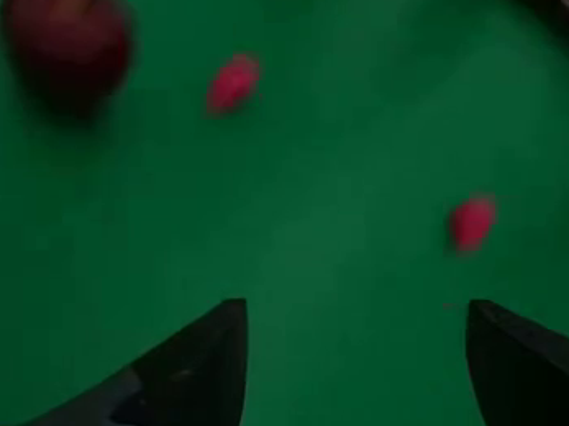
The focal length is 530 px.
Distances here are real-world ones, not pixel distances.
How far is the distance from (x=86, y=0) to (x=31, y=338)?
0.175 metres

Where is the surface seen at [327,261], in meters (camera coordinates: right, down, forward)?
(0.030, 0.033, 0.364)

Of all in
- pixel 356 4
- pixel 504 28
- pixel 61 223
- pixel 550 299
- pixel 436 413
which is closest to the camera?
pixel 61 223

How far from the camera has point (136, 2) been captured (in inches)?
15.41

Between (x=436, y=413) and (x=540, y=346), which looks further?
(x=436, y=413)

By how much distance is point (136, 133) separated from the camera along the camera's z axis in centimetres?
35.0

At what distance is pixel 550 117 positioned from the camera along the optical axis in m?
0.529

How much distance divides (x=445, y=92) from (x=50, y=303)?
36.9cm

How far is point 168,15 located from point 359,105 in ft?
0.527

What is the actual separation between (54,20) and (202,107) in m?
0.121

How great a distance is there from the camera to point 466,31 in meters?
0.530

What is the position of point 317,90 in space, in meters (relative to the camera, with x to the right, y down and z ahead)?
(0.027, -0.096, 0.423)

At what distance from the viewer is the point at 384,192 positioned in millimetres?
408

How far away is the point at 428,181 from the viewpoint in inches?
16.93

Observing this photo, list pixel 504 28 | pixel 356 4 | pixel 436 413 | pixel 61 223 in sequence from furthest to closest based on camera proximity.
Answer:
pixel 504 28, pixel 356 4, pixel 436 413, pixel 61 223

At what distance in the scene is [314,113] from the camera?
0.412 m

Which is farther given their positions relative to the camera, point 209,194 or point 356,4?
point 356,4

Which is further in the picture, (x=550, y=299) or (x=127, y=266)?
(x=550, y=299)

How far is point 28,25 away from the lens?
10.61 inches

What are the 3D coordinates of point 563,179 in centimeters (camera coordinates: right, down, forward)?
(27.0, -3.3, 49.8)

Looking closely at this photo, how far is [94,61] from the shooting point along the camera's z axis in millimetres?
283

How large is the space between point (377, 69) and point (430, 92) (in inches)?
2.15

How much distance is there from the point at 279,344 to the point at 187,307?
0.061 meters
